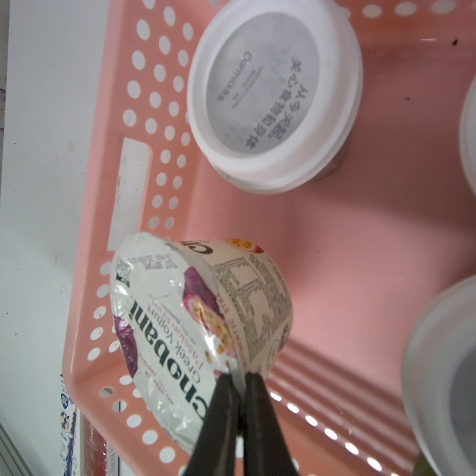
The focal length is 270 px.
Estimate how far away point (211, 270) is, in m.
0.098
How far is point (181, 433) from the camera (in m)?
0.108
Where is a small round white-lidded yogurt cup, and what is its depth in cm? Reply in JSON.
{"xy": [275, 71], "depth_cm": 10.5}
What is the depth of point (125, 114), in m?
0.158
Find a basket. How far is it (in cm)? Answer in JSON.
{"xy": [373, 237], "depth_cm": 15.2}
